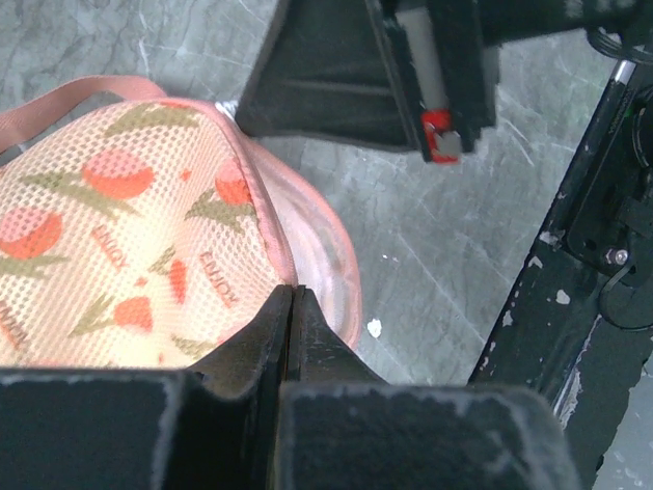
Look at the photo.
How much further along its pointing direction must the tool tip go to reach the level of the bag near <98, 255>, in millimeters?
39 millimeters ahead.
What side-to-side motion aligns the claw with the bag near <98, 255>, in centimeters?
Around 9.1 centimeters left.
